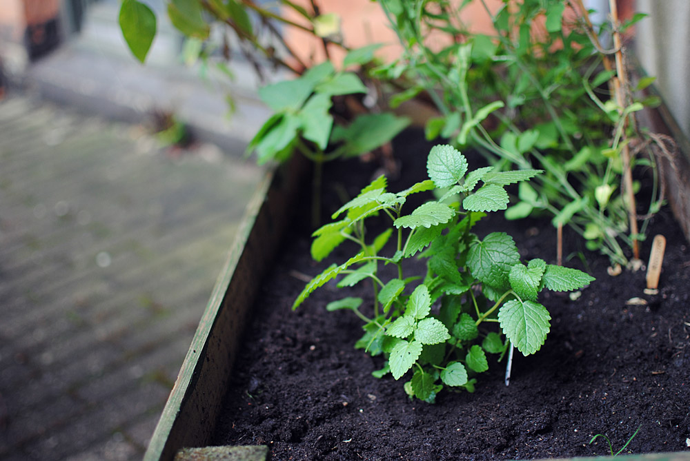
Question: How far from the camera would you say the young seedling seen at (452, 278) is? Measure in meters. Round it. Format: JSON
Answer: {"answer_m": 0.87}

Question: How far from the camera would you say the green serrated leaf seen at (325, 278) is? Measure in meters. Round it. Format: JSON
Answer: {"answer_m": 0.85}

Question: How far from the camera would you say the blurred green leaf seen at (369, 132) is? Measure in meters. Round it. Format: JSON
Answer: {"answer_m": 1.26}

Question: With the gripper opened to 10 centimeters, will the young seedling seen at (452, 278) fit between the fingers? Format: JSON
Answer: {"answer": false}

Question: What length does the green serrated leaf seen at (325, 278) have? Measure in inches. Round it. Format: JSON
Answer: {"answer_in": 4}

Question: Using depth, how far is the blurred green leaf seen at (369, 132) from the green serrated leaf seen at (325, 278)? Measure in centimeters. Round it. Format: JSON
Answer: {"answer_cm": 47}

